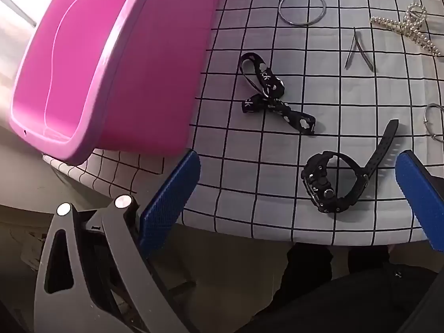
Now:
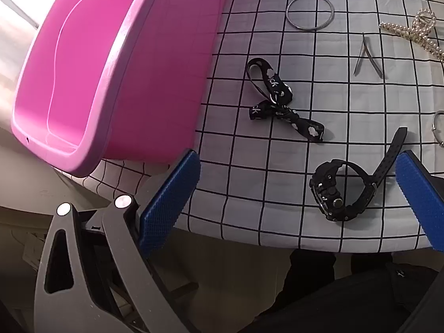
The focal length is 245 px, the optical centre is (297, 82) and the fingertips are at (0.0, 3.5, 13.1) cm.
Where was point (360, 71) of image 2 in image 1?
[351, 65]
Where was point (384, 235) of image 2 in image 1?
[377, 228]
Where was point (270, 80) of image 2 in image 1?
[262, 73]
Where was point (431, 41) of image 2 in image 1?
[423, 35]
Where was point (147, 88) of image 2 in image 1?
[142, 79]
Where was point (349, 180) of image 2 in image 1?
[341, 172]
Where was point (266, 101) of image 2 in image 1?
[258, 94]
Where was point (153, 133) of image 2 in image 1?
[147, 124]
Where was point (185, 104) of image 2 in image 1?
[180, 98]
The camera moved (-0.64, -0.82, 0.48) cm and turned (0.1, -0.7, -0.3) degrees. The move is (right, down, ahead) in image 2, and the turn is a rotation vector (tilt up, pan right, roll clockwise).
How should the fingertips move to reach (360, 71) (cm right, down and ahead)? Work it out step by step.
Match in image 1: (351, 65)
Lens distortion: small
With the camera's turn undone = (351, 65) rotated by (-0.1, 0.7, 0.3) degrees = (354, 66)
Shift in x = 354 − 360 = -6 px, too small to triangulate
Depth by eye ≈ 32.2 cm
Right of the camera = (x − centre x) × depth ÷ focal length = (360 − 297) × 32.2 ÷ 245 = 8.3 cm
Down from the camera = (y − centre y) × depth ÷ focal length = (71 − 82) × 32.2 ÷ 245 = -1.4 cm
From the fingertips = (right, down, depth) − fingertips = (8.3, -1.4, 32.2) − (0.0, 3.5, 13.1) = (8.3, -4.9, 19.1) cm
If I closed now, would that point be between the fingertips? no
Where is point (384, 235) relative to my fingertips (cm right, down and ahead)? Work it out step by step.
Match in image 1: (377, 228)
Lens distortion: too large to triangulate
Depth by eye ≈ 23.4 cm
Right of the camera ≈ 10.3 cm
Down from the camera ≈ 18.0 cm
From the fingertips = (right, down, depth) − fingertips = (10.3, 18.0, 23.4) − (0.0, 3.5, 13.1) = (10.3, 14.5, 10.3) cm
If I closed now, would that point be between the fingertips? no
